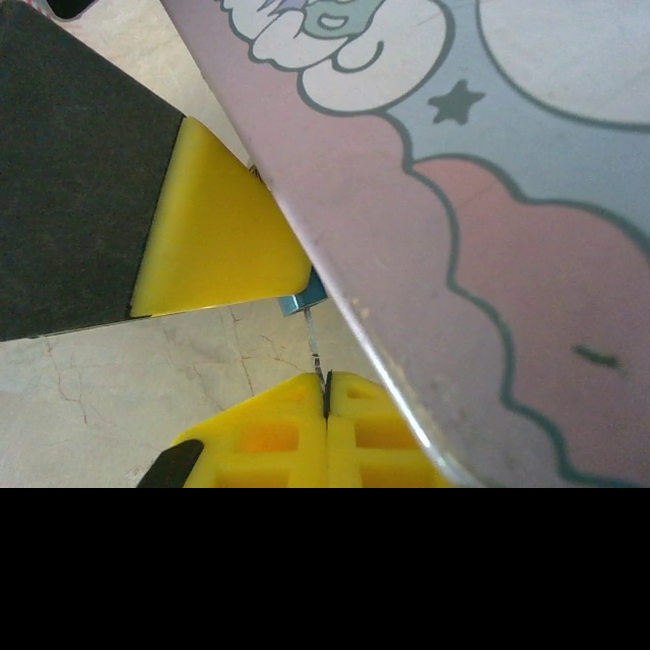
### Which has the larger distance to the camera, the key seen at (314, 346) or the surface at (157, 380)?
surface at (157, 380)

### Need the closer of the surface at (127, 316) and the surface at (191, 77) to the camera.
surface at (127, 316)

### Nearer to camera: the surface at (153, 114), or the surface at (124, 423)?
surface at (153, 114)

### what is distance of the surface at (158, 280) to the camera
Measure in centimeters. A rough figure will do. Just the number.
6

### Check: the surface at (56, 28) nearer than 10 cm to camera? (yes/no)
Yes.

